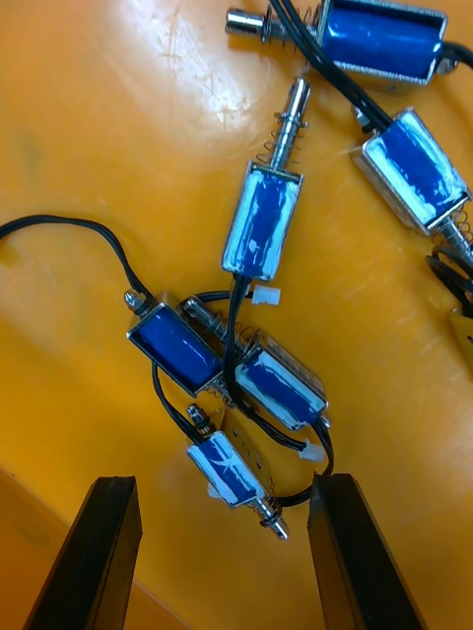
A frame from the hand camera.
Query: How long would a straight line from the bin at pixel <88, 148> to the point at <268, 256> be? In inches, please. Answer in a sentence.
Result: The actual distance between the bin at pixel <88, 148> and the point at <268, 256> is close to 2.5 in.
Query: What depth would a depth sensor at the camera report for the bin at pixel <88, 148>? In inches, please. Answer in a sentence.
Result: In camera coordinates, the bin at pixel <88, 148> has a depth of 4.5 in.
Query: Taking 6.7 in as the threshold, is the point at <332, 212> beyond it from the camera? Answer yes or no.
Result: no
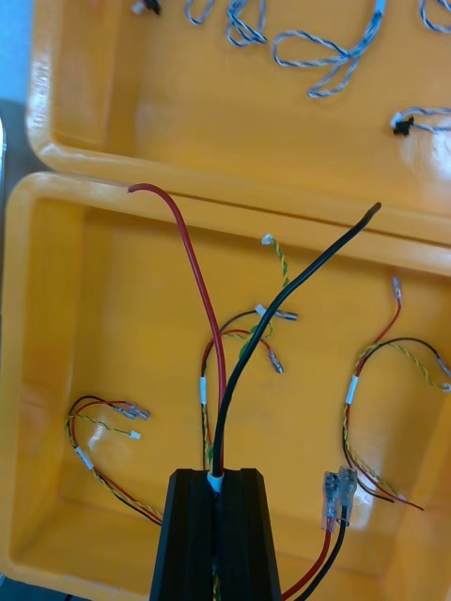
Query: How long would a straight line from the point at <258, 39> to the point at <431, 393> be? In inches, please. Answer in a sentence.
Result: The actual distance between the point at <258, 39> and the point at <431, 393> is close to 11.2 in.
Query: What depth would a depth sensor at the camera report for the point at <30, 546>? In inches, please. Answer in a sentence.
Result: In camera coordinates, the point at <30, 546> has a depth of 11.5 in.
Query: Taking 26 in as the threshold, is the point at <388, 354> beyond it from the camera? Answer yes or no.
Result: no
